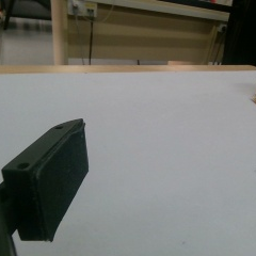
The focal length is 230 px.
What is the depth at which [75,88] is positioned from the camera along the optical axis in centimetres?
37.4

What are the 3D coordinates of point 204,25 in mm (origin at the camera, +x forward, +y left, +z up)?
(1763, -606, 812)

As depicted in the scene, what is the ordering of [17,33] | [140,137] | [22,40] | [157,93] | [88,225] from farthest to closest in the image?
[17,33]
[22,40]
[157,93]
[140,137]
[88,225]

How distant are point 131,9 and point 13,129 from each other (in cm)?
149.2

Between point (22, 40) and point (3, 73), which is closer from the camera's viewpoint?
point (3, 73)

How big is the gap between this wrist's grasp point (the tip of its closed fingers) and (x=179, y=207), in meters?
0.110

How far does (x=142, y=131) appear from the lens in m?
0.291

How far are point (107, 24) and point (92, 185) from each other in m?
1.518

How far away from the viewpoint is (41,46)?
2.797 m

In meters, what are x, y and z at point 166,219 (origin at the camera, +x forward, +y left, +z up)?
(0.187, -0.031, -0.075)

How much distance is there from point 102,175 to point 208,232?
0.348 feet

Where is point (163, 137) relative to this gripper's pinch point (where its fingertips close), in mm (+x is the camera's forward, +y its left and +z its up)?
(177, -18, -5)

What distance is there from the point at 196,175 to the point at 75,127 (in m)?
0.174

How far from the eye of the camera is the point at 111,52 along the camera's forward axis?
166.7cm

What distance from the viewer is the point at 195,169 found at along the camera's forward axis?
240 mm

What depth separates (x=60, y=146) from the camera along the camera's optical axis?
0.262ft

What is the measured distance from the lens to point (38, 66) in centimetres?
47.4

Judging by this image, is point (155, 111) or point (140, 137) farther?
point (155, 111)

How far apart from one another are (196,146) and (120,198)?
12.2 cm

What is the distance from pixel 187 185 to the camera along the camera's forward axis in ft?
0.724

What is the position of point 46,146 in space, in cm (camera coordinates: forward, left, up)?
(7.9, 2.6, -0.6)

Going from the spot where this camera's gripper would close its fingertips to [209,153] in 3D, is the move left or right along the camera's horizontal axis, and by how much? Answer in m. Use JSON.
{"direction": "right", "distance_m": 0.071}

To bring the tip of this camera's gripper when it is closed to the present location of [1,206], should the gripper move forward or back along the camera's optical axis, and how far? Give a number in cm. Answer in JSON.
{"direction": "back", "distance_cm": 4.9}

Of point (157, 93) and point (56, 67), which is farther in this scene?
point (56, 67)

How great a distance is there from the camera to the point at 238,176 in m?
0.235

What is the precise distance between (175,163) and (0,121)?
0.199 metres

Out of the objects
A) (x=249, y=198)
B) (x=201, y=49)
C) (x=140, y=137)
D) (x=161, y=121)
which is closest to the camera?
(x=249, y=198)
